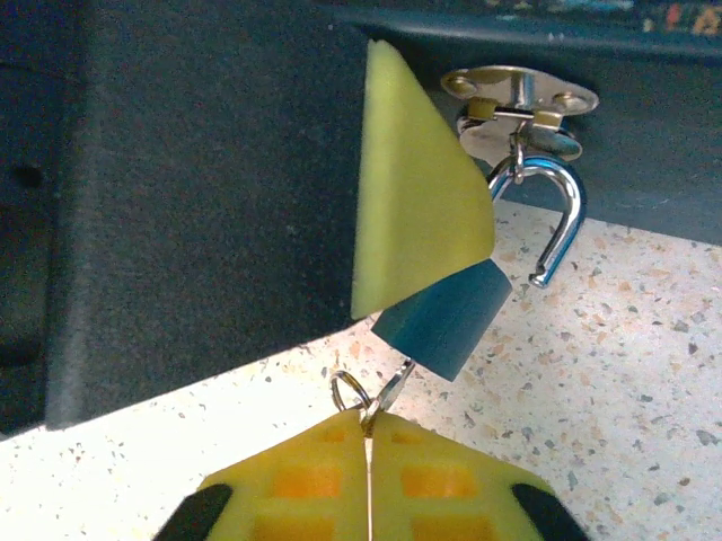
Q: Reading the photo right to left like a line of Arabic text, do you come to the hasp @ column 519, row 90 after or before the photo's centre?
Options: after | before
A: before
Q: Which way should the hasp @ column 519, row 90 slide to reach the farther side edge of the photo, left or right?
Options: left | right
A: left
